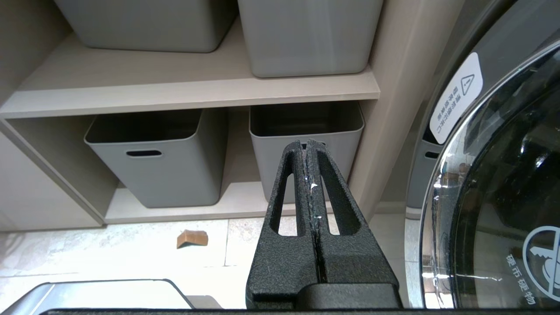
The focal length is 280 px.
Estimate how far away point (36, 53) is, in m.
0.609
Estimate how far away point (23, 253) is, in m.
0.806
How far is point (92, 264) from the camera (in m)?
0.780
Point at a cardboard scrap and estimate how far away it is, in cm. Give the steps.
Position in the image: (191, 237)
Edges: (176, 239), (207, 236)
Size in the image = √((207 − 176)² + (239 − 236)²) = 31 px
Physical size ≈ 8.7 cm
Depth = focal length × physical size / size in the image = 280 × 8.7 / 31 = 78.6 cm
